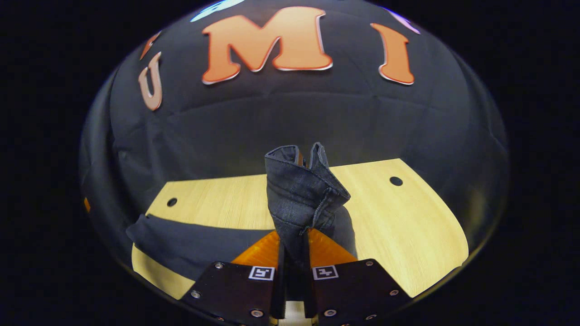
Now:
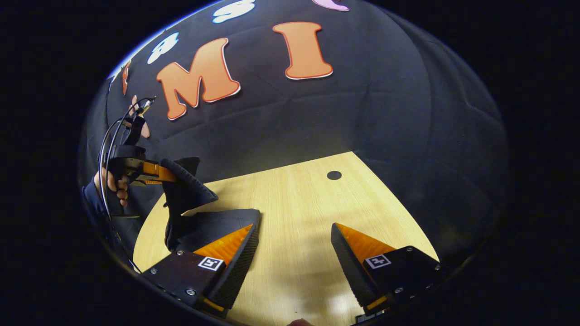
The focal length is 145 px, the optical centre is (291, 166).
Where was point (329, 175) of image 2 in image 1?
[391, 181]
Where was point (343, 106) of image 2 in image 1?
[409, 115]
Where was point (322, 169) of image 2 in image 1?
[382, 173]
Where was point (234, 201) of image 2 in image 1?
hidden
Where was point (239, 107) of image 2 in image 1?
[320, 88]
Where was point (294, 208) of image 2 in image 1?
[375, 216]
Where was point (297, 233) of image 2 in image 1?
[387, 242]
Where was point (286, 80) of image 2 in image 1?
[377, 75]
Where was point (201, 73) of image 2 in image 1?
[281, 33]
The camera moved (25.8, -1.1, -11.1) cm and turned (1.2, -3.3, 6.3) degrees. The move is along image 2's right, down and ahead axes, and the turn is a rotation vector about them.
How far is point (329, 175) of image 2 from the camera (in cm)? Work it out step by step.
Same point in image 1: (391, 181)
Lens distortion: too large to triangulate
Estimated depth ~ 52.8 cm
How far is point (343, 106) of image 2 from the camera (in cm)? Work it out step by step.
Same point in image 1: (409, 115)
Lens distortion: too large to triangulate
Estimated depth ~ 47.5 cm
